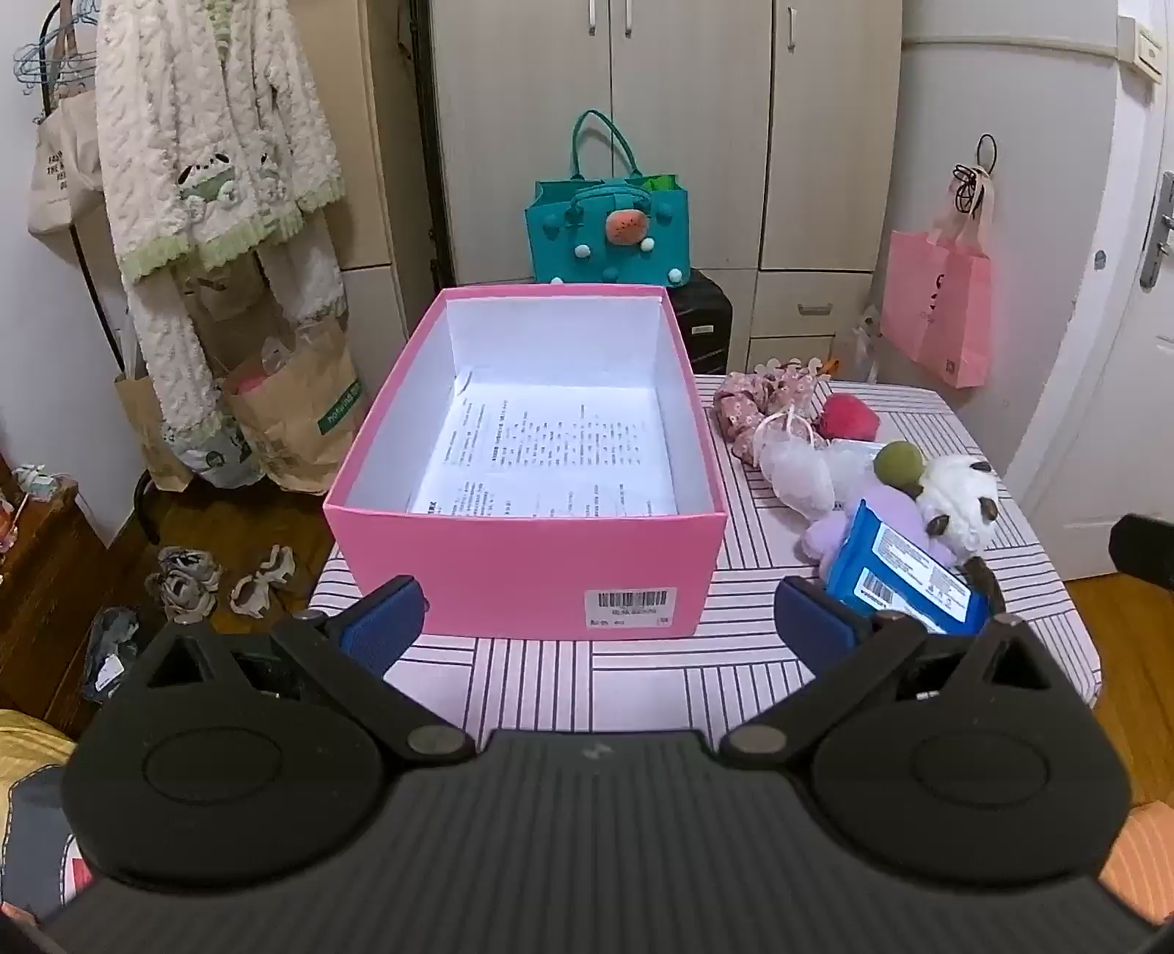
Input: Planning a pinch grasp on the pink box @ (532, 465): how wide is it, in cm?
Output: approx. 20.7 centimetres
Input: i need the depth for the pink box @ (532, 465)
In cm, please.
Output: approx. 44.6 centimetres
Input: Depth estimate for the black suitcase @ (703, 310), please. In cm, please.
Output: approx. 102.2 centimetres
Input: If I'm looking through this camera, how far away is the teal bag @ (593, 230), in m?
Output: approx. 0.923 metres
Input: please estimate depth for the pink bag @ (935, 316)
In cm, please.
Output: approx. 91.4 centimetres
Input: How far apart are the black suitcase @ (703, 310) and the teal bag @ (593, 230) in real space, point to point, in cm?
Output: approx. 26.4 centimetres
